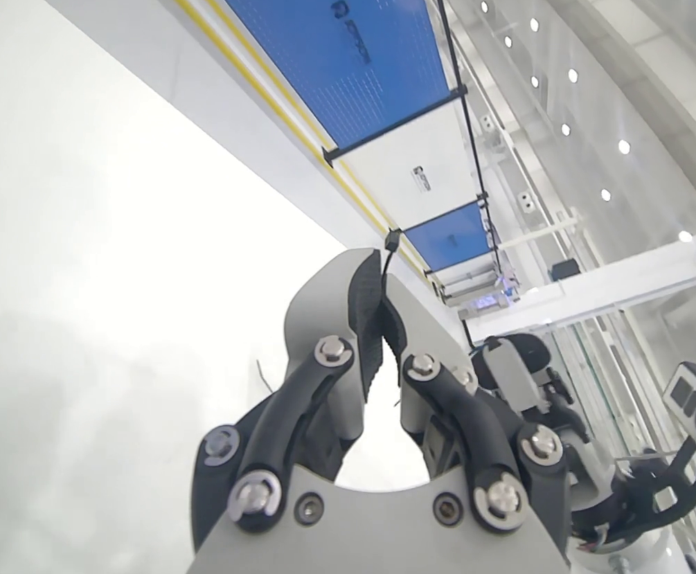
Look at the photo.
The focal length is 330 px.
Question: From the camera, how far is the point at x=345, y=218 (feet)? Leave out the unit.
Answer: 8.9

Question: i need the depth for the point at x=230, y=30
Report lengths in feet. Leave out the unit.
Answer: 5.7

Question: So how far away from us is the point at x=381, y=61 in this picture (feet)? Leave out the unit.
Answer: 6.4

Question: I'd like the distance from the camera to the point at x=446, y=75. Report lengths in feet. Leave out the unit.
Answer: 6.8

Question: Please compare the point at x=38, y=432 and the point at x=378, y=162 and say which is nearer to the camera.
Answer: point at x=38, y=432

Question: Check whether the distance from the camera to the point at x=367, y=132 exceeds 20 ft. Write 1 for yes and 0 for no.
Answer: 0

Question: Distance between the point at x=381, y=61 and the point at x=230, y=30 please
Report lengths in feet. Leave out the unit.
Answer: 2.8

